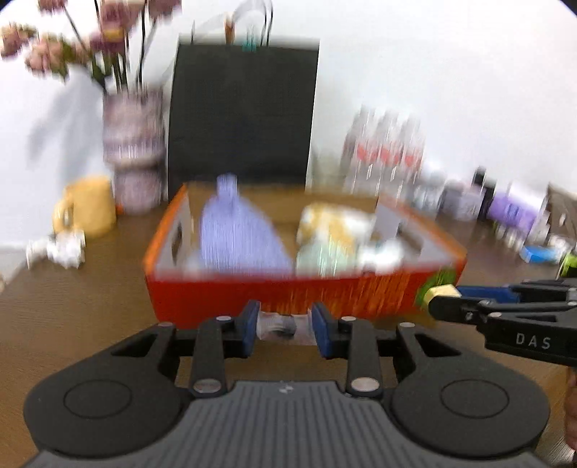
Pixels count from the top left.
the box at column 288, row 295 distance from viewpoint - 21.8 centimetres.
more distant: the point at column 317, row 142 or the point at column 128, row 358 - The point at column 317, row 142.
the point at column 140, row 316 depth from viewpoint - 23.8 centimetres.
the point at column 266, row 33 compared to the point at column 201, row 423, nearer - The point at column 201, row 423.
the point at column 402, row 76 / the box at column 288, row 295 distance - 60.0 centimetres.
